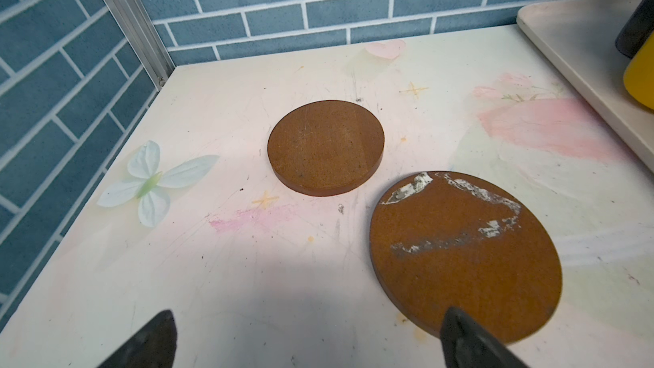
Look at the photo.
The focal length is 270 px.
Can you tell how far the scuffed brown disc near <465, 255> is from the camera? A rough figure will do. Spell it out. Not visible? Then just say none.
Seventeen centimetres
Where in the image can you see a plain brown disc? Not visible? Then just say none.
<325, 147>
